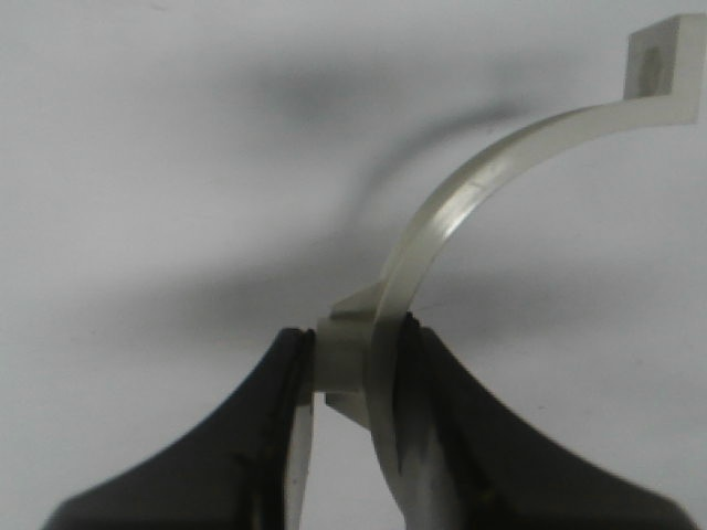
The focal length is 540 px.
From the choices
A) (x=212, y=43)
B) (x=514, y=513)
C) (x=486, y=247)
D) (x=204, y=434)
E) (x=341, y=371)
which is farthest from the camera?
(x=486, y=247)

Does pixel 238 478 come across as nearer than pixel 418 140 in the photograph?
Yes

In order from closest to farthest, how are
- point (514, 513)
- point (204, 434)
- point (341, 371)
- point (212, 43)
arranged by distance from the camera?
1. point (514, 513)
2. point (204, 434)
3. point (341, 371)
4. point (212, 43)

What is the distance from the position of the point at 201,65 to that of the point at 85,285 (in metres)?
0.08

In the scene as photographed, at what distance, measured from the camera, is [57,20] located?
0.17 metres

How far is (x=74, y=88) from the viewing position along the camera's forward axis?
0.567 ft

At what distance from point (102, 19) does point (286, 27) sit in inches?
2.24

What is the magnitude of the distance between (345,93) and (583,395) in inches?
5.76

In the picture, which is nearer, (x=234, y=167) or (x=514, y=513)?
(x=514, y=513)

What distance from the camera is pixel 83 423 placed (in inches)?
7.55

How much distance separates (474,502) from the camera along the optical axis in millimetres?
63

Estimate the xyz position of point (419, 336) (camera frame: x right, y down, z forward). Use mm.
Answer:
(14, 21, 116)

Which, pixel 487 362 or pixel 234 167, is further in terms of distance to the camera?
pixel 487 362

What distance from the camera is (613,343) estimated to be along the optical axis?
0.689 feet

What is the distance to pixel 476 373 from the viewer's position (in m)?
0.20

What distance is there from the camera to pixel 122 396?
192 millimetres

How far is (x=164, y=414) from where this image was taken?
0.20 m

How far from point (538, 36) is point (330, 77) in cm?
7.3

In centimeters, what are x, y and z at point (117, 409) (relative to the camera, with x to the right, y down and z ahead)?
(-8.3, 5.9, 19.2)

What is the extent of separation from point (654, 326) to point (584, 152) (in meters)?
0.07

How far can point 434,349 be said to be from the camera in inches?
4.32

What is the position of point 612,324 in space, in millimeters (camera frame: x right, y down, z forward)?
(99, 32, 209)

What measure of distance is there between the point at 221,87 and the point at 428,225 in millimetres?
95
